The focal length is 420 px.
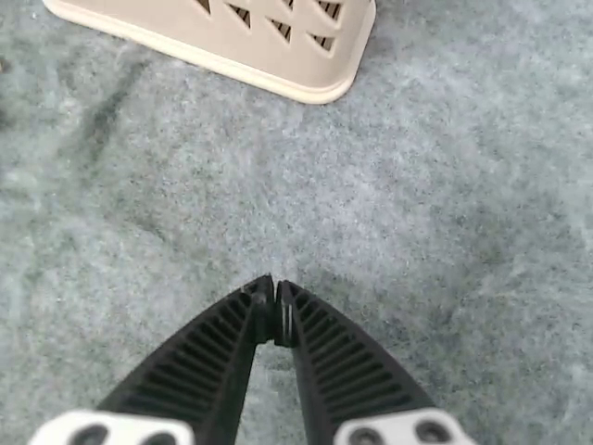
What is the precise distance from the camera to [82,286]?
5.92 inches

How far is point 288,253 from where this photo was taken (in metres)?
0.16

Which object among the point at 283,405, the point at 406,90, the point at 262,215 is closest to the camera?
the point at 283,405

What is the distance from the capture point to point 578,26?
0.682ft

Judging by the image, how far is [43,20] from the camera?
182 millimetres

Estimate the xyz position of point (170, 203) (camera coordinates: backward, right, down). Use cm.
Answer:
(-16.3, -5.3, -0.8)

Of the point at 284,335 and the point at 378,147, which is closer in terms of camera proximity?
the point at 284,335

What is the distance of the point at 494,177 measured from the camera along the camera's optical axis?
17.9 centimetres

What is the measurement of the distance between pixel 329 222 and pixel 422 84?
0.262ft

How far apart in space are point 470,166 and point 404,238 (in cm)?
4.5

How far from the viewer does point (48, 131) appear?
0.547ft

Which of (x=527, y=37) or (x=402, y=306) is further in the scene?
(x=527, y=37)

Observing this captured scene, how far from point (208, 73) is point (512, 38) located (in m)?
0.15

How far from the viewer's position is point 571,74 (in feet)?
0.65

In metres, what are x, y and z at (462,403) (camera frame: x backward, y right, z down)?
(-0.150, 0.056, 0.065)

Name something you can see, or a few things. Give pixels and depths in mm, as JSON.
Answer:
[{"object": "basket", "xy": [231, 38], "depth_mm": 164}]

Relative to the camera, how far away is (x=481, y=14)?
205 millimetres

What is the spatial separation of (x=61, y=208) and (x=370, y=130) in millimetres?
127
